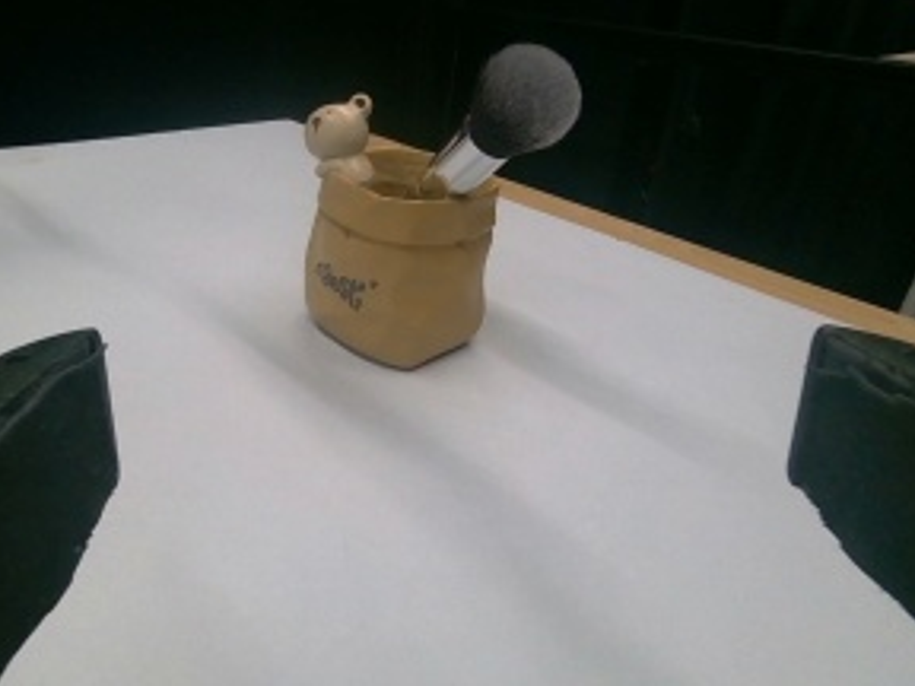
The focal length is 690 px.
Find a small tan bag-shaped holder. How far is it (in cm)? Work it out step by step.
Location: (398, 249)
Opposite edges: (310, 247), (483, 266)
Apparent size = sqrt((483 - 310)**2 + (266 - 247)**2) = 174 px
Real size ~ 7.6 cm
Depth = focal length * real size / apparent size = 690 * 7.6 / 174 = 30.1 cm
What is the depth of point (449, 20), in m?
1.520
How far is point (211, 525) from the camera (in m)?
0.212
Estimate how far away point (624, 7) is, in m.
1.491
